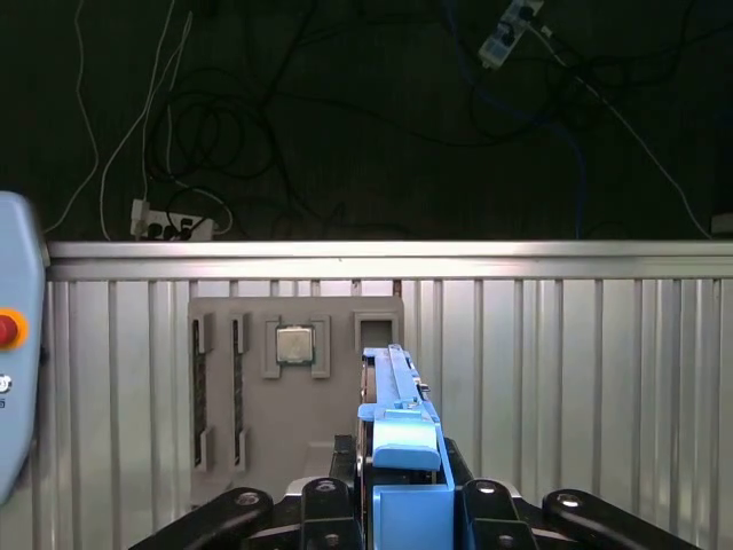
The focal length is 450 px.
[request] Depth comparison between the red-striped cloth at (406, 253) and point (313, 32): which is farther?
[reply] Can't see any red-striped cloth
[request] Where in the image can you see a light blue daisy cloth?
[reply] No light blue daisy cloth visible
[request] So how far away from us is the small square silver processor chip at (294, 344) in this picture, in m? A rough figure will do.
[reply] 0.4 m
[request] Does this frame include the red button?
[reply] Yep
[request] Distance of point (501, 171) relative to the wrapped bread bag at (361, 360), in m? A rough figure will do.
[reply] Not in this picture
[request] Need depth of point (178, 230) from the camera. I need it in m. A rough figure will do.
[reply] 1.2 m
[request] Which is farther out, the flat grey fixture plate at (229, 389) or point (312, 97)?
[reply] Point (312, 97)
